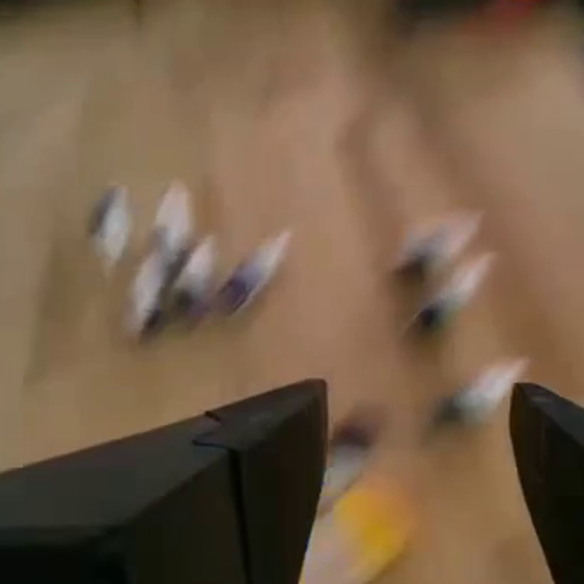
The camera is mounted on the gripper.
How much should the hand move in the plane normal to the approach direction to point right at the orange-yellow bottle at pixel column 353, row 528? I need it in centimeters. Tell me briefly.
Go 1.9 centimeters left and 12.4 centimeters down.
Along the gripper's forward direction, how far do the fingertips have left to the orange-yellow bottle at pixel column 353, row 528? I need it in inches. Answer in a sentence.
The gripper's remaining advance to be level with the orange-yellow bottle at pixel column 353, row 528 is 4.1 inches.
